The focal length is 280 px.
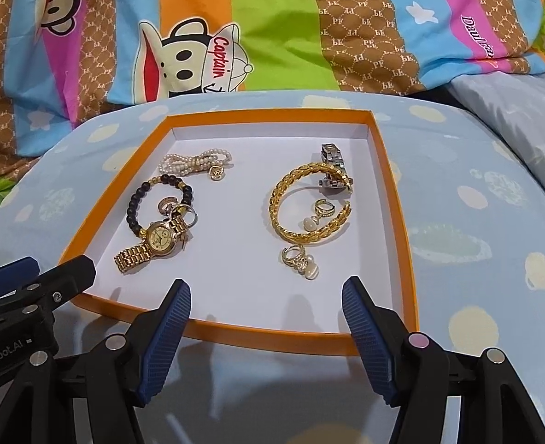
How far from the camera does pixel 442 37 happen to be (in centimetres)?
37.0

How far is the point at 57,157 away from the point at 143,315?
378 millimetres

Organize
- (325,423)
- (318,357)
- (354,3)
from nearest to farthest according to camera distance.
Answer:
(325,423) < (318,357) < (354,3)

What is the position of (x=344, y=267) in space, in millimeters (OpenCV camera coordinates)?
(43, 27, 168)

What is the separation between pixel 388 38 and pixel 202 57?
0.323m

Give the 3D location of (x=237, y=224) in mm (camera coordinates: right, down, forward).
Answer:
(-24, 2, 201)

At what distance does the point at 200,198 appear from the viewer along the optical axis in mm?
224

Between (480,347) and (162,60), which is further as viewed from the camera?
(162,60)

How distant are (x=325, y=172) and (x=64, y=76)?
0.631 m

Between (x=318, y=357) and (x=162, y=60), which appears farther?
(x=162, y=60)

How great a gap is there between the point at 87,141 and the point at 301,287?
0.373 m

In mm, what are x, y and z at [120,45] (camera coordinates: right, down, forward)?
(-294, -341, 419)

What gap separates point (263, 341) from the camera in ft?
0.428

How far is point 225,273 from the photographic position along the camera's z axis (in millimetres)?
172

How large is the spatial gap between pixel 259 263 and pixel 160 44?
427 millimetres

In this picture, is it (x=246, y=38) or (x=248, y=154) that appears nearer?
(x=248, y=154)

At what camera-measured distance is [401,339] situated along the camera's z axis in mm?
77

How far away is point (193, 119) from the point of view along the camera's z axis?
27.9 centimetres

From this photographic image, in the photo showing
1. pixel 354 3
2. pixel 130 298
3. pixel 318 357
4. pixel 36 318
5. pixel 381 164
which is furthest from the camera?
pixel 354 3

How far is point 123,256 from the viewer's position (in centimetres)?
17.4

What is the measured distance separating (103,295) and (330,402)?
153 mm

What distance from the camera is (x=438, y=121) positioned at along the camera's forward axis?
0.998ft

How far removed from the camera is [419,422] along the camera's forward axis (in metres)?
0.046
